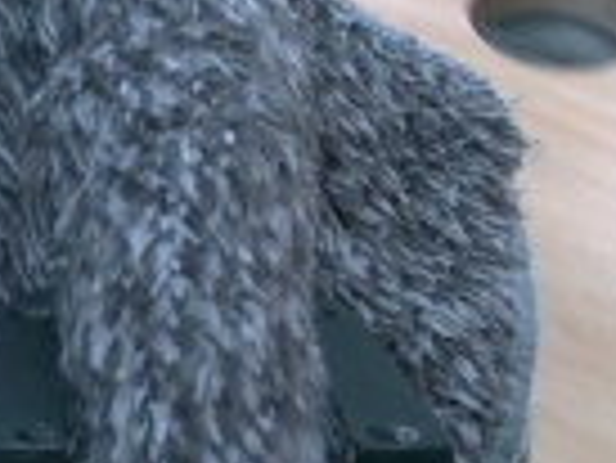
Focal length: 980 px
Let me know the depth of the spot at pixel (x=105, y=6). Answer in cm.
10.4cm
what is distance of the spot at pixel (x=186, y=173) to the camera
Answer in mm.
90mm
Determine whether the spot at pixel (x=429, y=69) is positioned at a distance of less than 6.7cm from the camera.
no
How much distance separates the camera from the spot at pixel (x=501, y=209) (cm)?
14.2cm
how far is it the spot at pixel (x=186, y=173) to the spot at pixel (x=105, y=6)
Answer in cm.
2.6cm
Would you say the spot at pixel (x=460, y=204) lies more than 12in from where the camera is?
no
